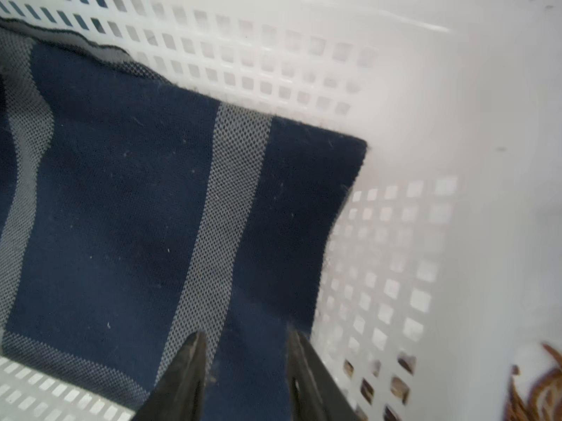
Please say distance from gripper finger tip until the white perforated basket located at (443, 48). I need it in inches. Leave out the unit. 5.0
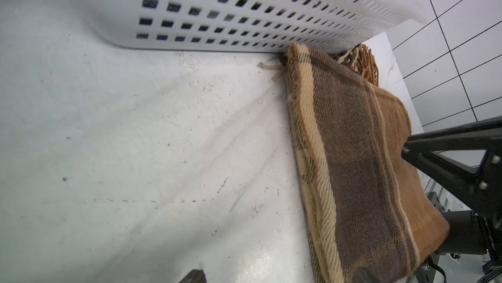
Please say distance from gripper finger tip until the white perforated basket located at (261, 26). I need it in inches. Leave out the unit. 6.1
